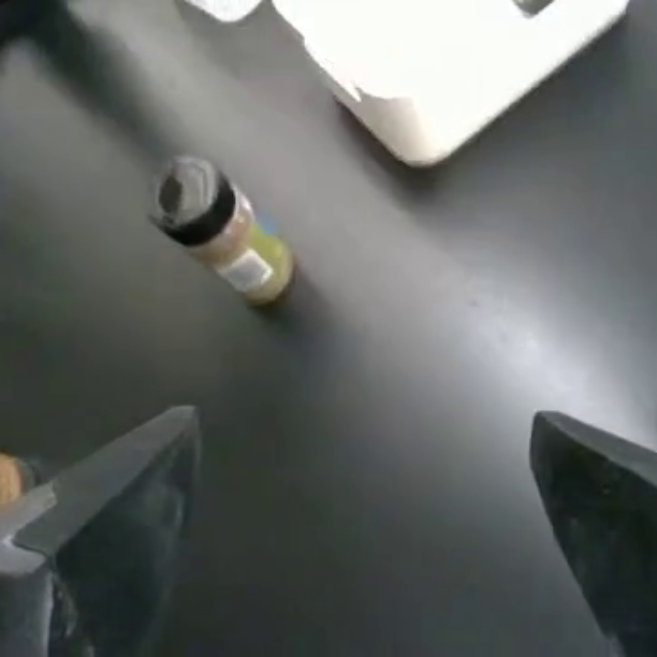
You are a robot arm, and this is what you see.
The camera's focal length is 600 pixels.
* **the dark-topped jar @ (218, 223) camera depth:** 12.1 inches.
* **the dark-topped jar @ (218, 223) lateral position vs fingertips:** 2.4 inches to the left.
